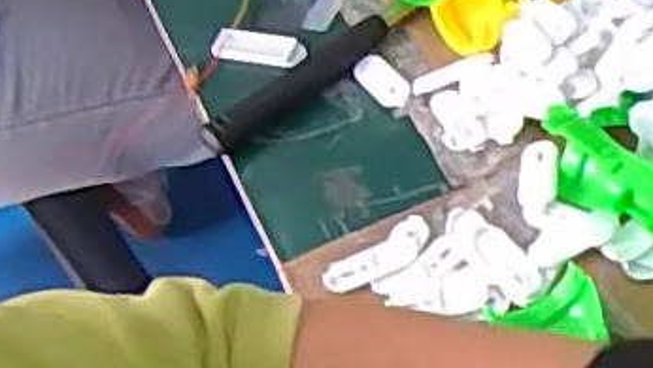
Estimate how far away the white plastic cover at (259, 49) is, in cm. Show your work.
Edge pixels: (212, 42), (306, 55)
Physical size ≈ 6.0 cm
Apparent size = sqrt((306 - 212)^2 + (55 - 42)^2) = 95 px
Focal length ≈ 1090 px
Depth = focal length * physical size / apparent size = 1090 * 6.0 / 95 = 68.8 cm
